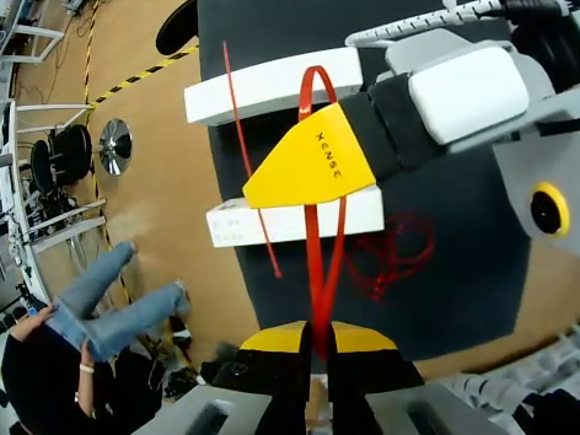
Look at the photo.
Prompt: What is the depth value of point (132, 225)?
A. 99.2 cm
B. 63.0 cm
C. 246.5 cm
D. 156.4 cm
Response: D

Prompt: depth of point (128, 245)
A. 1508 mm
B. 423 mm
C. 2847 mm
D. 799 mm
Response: A

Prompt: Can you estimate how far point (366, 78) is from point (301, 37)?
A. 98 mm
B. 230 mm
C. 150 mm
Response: C

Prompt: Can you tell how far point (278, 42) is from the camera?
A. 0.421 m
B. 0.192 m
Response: A

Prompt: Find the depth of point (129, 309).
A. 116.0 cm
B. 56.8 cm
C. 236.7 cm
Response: A

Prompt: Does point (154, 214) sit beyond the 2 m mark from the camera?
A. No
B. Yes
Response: A

